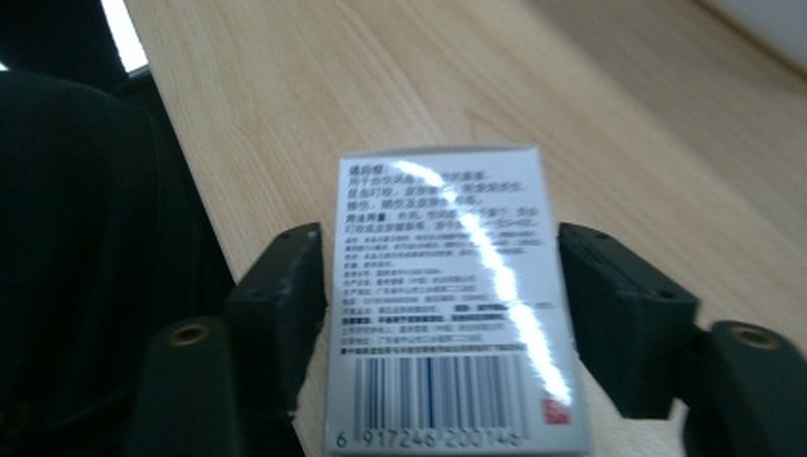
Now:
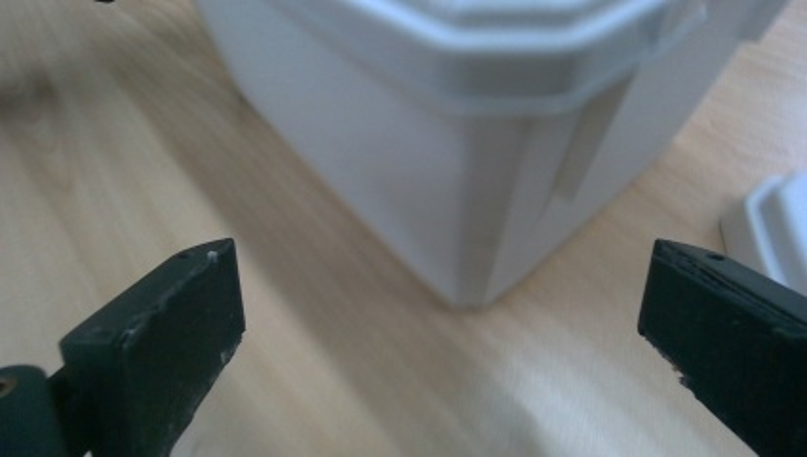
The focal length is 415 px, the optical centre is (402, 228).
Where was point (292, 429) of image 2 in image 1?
[622, 177]
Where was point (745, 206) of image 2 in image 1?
out of view
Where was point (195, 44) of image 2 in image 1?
out of view
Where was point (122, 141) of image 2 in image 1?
out of view
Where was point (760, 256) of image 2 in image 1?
out of view
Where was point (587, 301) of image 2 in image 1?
out of view
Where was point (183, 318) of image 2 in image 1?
on the gripper
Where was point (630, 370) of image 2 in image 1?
out of view
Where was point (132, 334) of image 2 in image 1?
on the gripper
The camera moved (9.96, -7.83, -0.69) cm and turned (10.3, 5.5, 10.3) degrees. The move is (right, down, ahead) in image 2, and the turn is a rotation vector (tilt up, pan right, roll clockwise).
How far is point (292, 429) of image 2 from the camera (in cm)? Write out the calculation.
Match in image 1: (622, 177)
Lens distortion: small
Corrected for the turn = (622, 177) rotated by (-10.3, -5.5, -10.3) degrees = (566, 219)
Shift in x = 566 - 292 = 274 px
Pixels from centre = 566 - 402 = 164 px
Depth = (focal length * move right - pixels from centre * move ahead) / shift = (415 * 9.96 - 164 * (-0.69)) / 274 = (4133.4 - (-113.16)) / 274 = 4246.56 / 274 = 15.5 cm
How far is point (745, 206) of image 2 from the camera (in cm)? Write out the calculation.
Match in image 1: out of view, so can't triangulate
Depth ≈ 17.2 cm
